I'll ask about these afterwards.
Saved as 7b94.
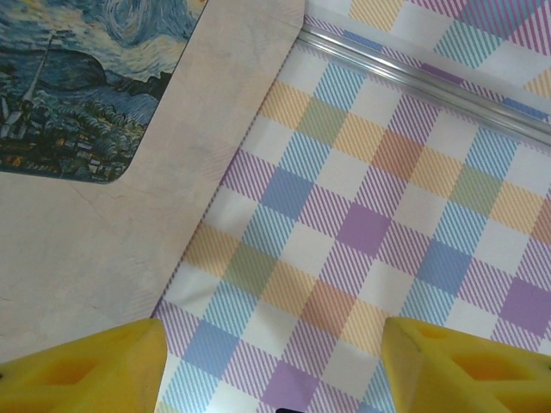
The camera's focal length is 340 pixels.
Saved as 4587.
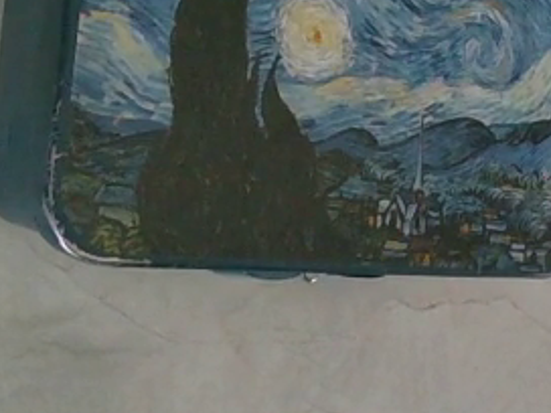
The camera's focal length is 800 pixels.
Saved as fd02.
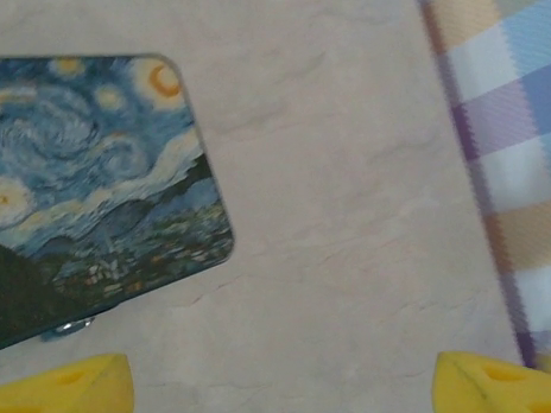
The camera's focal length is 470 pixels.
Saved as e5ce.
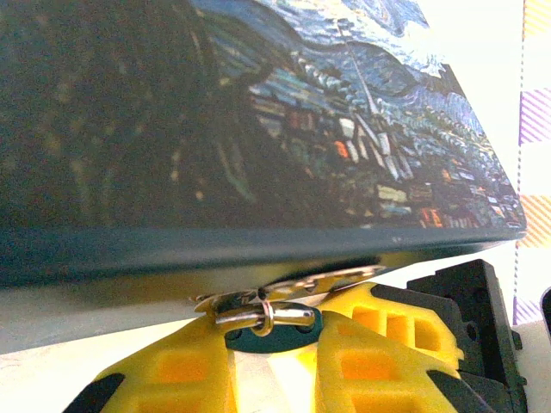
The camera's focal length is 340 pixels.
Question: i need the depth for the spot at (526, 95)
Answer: Approx. 563 mm

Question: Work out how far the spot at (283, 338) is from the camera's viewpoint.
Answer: Approx. 88 mm

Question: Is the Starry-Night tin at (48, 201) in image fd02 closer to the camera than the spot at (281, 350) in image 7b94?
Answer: Yes

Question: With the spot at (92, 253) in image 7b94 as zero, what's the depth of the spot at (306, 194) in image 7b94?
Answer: Approx. 387 mm

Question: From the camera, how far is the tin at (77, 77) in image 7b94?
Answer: Approx. 118 mm

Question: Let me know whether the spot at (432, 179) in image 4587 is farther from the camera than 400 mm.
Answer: No

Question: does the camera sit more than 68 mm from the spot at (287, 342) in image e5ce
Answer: Yes

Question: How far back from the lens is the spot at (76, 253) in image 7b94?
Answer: Approx. 301 mm

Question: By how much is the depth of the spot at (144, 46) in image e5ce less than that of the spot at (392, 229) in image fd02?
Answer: 448 mm

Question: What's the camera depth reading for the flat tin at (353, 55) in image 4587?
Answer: Approx. 210 mm

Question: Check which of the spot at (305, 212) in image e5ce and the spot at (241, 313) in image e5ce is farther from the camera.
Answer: The spot at (241, 313) in image e5ce

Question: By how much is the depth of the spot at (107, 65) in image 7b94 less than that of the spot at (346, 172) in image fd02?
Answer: 346 mm

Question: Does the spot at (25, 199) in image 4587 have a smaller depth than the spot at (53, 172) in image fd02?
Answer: Yes

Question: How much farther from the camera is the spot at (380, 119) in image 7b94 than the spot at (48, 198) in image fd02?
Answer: 514 mm

